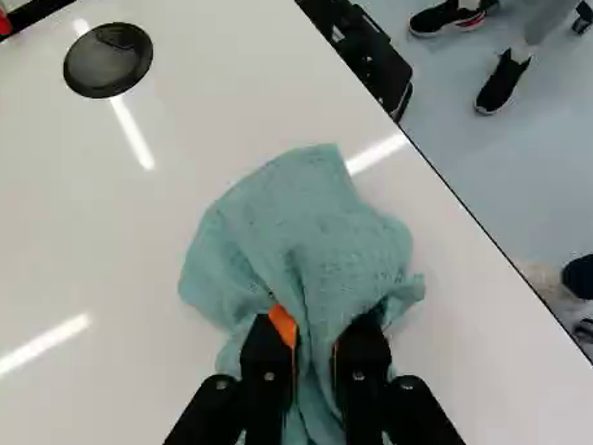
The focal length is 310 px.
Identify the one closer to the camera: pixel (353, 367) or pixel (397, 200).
pixel (353, 367)
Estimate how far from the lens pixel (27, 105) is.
319 millimetres
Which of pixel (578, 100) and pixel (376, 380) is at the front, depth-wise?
pixel (376, 380)
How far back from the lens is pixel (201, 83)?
311 millimetres
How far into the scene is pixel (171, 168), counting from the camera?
284 millimetres
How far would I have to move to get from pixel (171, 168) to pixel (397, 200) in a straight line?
197 millimetres
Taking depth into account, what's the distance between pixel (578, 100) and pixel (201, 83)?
1478 millimetres
